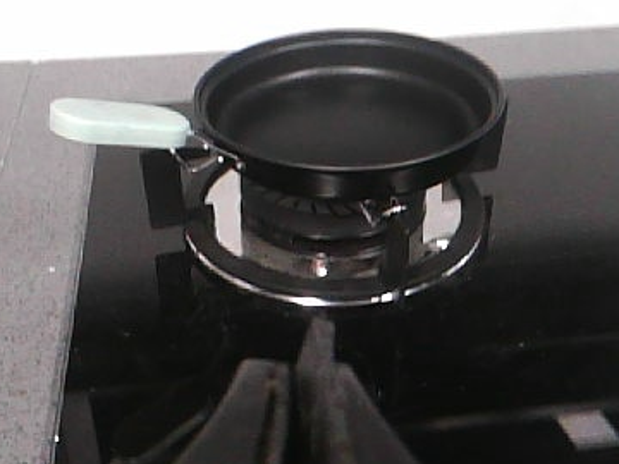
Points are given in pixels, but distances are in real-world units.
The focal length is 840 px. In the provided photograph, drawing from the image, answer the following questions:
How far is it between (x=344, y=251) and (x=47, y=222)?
0.190 m

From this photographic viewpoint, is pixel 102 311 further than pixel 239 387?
Yes

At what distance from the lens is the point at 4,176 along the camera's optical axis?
562 mm

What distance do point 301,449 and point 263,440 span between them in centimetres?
1.4

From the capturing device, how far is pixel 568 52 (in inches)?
28.58

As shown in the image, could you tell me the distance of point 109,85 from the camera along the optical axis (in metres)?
0.681

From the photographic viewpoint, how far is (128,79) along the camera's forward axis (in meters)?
0.687

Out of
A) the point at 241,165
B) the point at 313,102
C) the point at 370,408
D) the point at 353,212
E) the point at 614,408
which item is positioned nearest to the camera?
the point at 370,408

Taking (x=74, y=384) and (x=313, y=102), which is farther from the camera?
(x=313, y=102)

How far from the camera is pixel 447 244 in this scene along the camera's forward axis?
18.65 inches

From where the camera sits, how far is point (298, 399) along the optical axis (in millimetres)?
109

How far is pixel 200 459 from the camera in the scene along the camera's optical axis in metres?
0.084

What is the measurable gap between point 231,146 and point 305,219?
68mm

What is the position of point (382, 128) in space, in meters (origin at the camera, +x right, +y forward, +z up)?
(0.043, 0.493, 0.061)

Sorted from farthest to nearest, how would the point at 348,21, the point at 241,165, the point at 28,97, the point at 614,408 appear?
the point at 348,21
the point at 28,97
the point at 241,165
the point at 614,408

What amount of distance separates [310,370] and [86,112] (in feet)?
0.957

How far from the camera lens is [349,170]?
1.274 ft

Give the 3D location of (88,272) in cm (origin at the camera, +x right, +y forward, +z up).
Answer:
(-12.3, 47.1, -2.3)

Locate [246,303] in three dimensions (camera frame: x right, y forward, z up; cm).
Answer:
(-3.3, 44.5, -3.8)

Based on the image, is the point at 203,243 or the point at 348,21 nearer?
the point at 203,243

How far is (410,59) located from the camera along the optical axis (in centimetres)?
51.8

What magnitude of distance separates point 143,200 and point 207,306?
0.119 m

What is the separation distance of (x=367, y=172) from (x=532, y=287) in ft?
0.418
